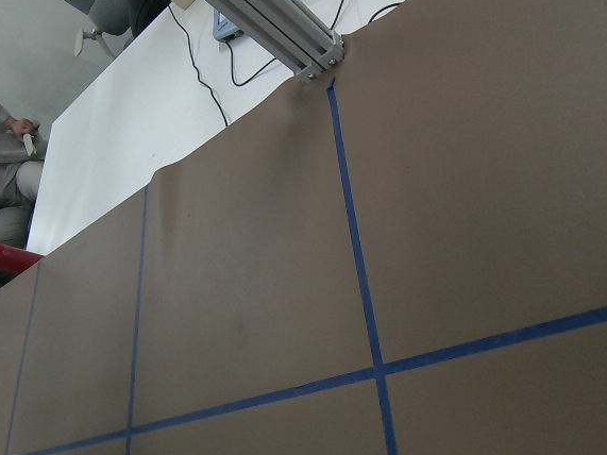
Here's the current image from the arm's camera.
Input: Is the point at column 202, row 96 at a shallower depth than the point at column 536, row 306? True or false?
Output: False
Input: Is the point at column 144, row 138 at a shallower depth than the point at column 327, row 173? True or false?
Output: False
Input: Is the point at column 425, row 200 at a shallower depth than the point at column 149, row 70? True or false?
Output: True
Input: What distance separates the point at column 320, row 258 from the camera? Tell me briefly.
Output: Close to 53.0 cm.
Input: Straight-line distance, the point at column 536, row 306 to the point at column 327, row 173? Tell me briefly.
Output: Around 26.9 cm, point to point.
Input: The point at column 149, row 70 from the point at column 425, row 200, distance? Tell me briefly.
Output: About 101.5 cm, straight-line.
